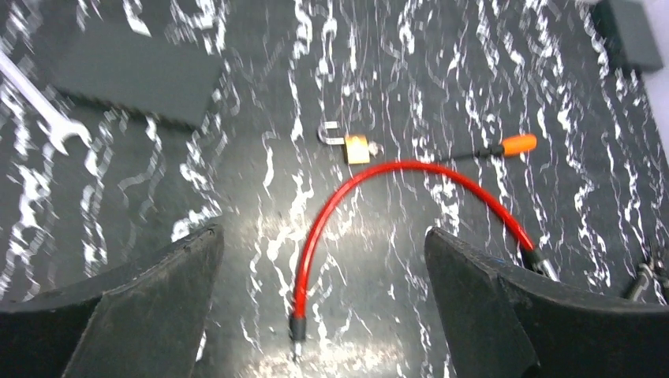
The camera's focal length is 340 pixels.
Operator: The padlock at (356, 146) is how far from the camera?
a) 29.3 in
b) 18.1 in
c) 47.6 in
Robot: b
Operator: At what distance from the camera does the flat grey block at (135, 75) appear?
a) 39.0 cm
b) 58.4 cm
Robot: a
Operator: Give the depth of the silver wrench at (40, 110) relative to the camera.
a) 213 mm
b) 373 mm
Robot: b
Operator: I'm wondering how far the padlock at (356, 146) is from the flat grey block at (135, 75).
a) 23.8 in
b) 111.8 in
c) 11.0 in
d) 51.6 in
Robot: c
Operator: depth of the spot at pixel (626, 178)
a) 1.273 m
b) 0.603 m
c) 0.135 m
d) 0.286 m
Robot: b
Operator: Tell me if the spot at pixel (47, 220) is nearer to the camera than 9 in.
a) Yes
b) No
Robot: b
